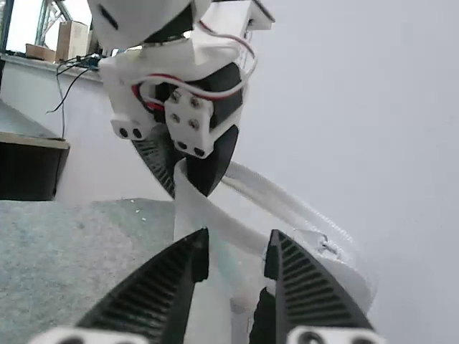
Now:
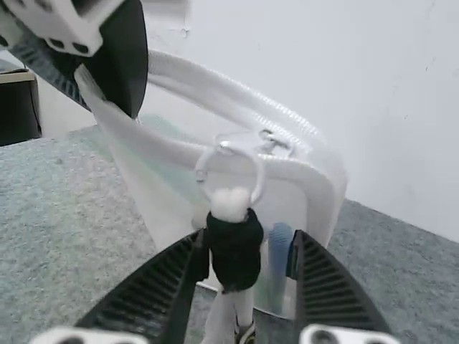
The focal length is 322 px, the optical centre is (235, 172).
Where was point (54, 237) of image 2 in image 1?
[66, 295]
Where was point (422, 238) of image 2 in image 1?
out of view
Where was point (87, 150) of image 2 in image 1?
[107, 221]
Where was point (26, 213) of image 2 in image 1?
[44, 267]
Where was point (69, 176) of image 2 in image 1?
[88, 241]
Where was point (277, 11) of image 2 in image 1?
[299, 141]
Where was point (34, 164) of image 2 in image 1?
[58, 223]
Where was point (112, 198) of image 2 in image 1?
[124, 270]
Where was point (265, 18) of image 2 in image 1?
[287, 144]
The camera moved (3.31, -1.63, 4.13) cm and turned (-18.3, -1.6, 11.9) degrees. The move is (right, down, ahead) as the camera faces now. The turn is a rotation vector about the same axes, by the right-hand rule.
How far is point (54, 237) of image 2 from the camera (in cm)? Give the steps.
Match in image 1: (66, 295)
Lens distortion: small
Corrected for the turn = (66, 295) rotated by (18.3, 1.6, -11.9) degrees = (106, 214)
Disparity in x = 106 - 54 = 52 px
Pixels from centre = 106 - 235 = -129 px
Depth = (focal length * move right - pixels from centre * move ahead) / disparity = (322 * 3.31 - (-129) * 4.13) / 52 = (1065.82 - (-532.77)) / 52 = 1598.59 / 52 = 30.7 cm
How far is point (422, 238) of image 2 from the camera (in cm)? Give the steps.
Match in image 1: out of view, so can't triangulate
Estimated depth: about 34.2 cm
